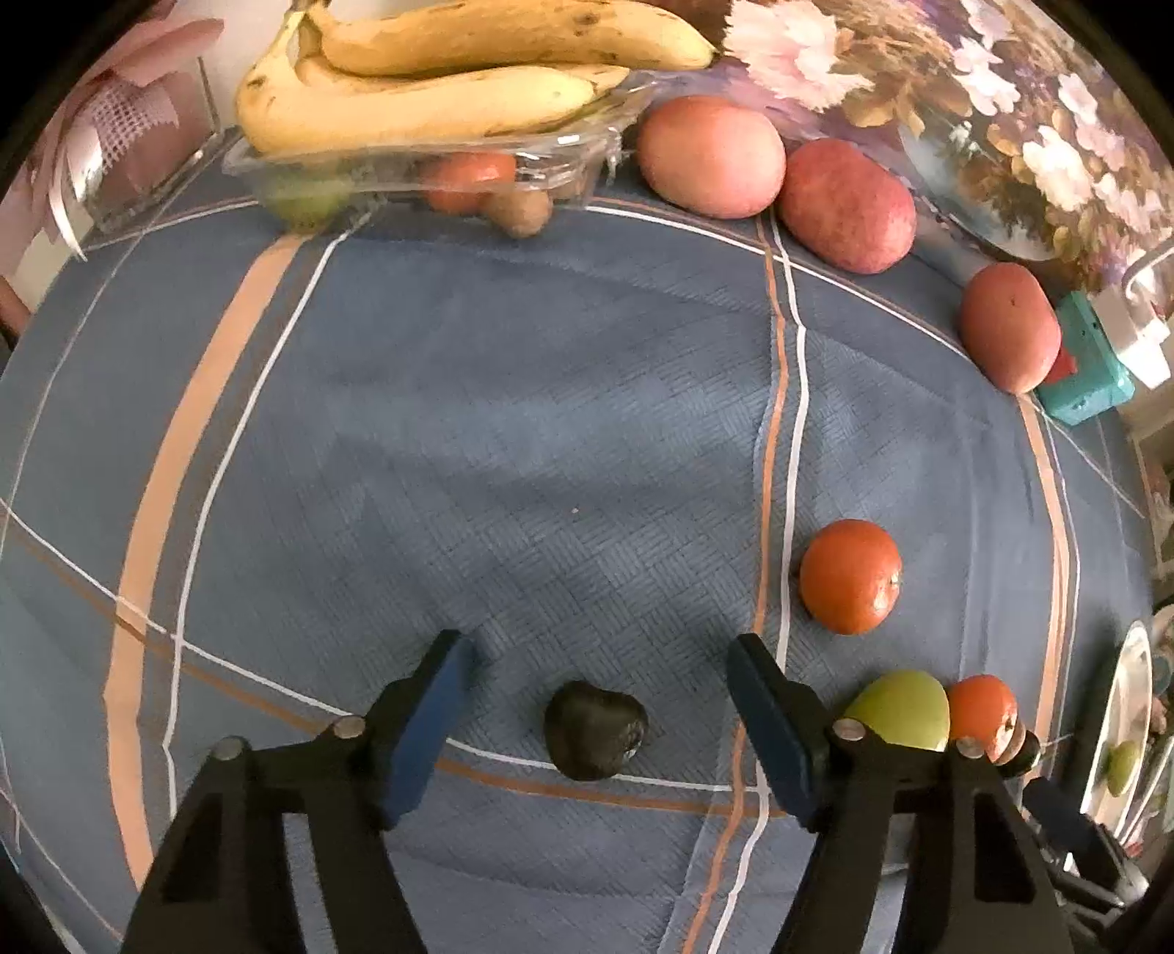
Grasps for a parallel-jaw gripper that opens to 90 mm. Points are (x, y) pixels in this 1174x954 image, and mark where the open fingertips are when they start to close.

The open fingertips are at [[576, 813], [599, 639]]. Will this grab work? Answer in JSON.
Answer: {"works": true}

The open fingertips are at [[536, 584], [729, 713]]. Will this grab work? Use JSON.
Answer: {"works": false, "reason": "misses"}

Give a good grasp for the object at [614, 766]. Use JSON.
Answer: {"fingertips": [[513, 767], [674, 686]]}

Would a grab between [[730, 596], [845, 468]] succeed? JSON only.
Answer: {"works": false, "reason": "slips"}

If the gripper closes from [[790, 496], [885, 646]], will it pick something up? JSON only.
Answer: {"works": true}

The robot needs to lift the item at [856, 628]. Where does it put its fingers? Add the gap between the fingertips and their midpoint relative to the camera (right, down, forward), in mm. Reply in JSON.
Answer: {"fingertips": [[819, 495], [852, 667]], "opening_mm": 59, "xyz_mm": [80, 22, 132]}

